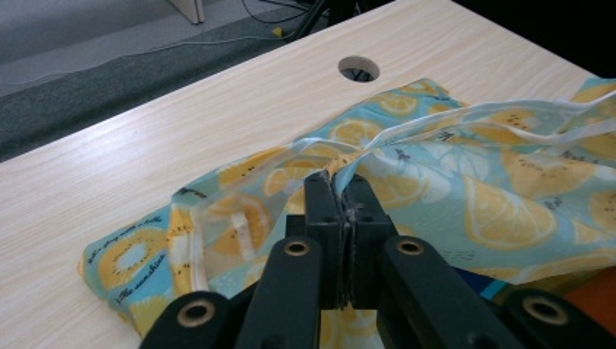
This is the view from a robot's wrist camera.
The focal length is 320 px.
Operator: Which of the point at <147, 224> and the point at <156, 115> is at the front, depth-wise?
Robot: The point at <147, 224>.
Operator: Taking depth into account, what's the distance between the point at <156, 115> and the point at <106, 226>? Roughly is fine.
Robot: 12 centimetres.
Operator: please estimate depth for the point at <378, 29>
Roughly is fine.
Robot: 43 centimetres.
Operator: Compute the depth of the point at <106, 226> in camera coordinates. Roughly is fine.
Robot: 24 centimetres.
